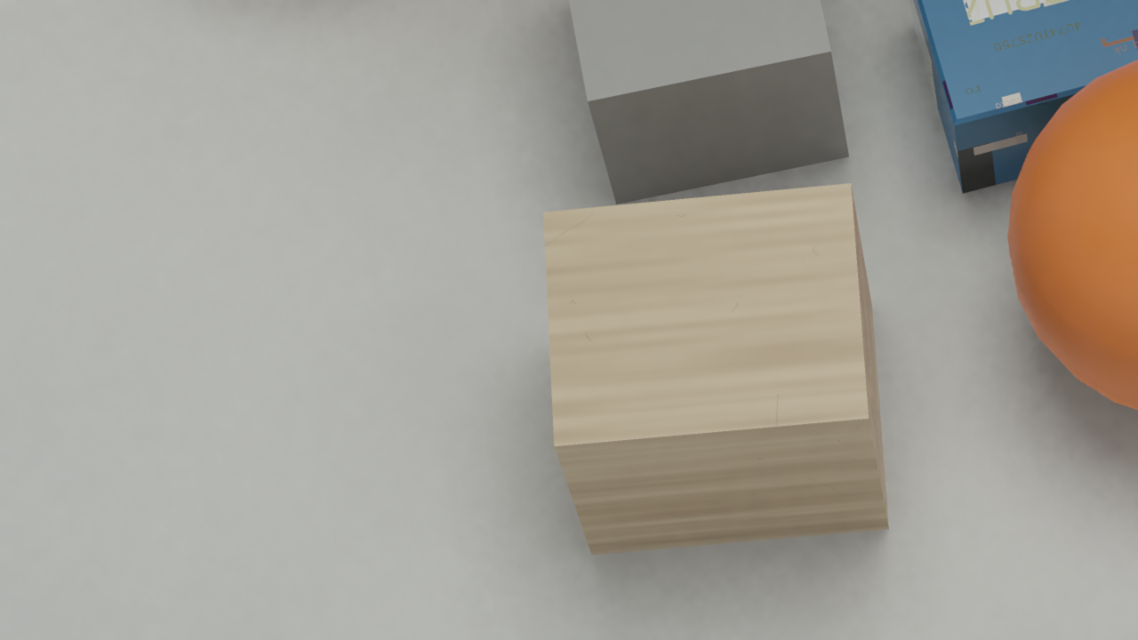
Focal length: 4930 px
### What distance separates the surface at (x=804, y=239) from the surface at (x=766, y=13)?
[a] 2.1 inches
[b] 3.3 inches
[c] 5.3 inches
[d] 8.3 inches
a

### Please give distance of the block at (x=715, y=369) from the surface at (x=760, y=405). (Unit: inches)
0.4 inches

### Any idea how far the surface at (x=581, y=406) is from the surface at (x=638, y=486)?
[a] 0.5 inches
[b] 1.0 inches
b

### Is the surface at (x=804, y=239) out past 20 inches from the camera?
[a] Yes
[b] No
a

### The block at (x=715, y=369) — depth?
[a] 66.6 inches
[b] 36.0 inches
b

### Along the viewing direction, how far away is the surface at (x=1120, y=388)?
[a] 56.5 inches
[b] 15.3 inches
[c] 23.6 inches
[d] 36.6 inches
d

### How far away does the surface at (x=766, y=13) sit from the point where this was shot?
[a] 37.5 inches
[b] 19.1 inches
a

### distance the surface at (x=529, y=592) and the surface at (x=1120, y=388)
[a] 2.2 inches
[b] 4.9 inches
b

